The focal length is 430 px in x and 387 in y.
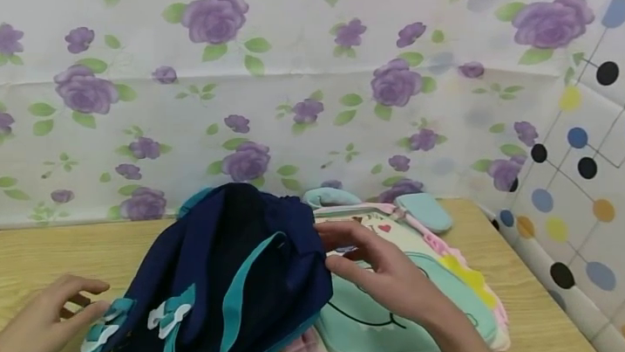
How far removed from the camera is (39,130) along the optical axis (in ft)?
1.834

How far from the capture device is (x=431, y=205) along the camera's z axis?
2.665 ft

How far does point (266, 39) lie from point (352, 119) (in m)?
0.205

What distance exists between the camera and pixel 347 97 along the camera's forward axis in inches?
26.31

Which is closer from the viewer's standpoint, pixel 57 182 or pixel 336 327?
pixel 336 327

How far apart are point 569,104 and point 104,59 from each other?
641mm

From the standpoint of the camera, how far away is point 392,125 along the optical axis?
0.729 meters

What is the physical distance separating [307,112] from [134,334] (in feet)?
1.350

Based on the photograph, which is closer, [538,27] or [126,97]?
[126,97]

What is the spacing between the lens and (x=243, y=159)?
69.9 centimetres

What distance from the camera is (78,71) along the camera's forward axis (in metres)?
0.527

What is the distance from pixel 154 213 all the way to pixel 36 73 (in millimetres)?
326

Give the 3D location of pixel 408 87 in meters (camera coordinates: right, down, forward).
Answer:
(0.145, -0.153, 0.694)

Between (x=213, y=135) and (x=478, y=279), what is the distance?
43.4 cm

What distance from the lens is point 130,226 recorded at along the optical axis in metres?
0.704

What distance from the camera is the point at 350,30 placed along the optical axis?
59.5cm

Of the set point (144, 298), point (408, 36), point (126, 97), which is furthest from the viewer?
point (408, 36)

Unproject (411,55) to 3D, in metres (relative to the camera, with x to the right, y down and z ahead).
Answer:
(0.143, -0.199, 0.661)

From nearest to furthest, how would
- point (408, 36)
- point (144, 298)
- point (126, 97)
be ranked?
point (144, 298) → point (126, 97) → point (408, 36)

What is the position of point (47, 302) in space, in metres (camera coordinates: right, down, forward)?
(-0.278, 0.149, 0.420)

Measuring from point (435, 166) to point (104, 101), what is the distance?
0.574 metres

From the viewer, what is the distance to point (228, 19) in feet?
1.779
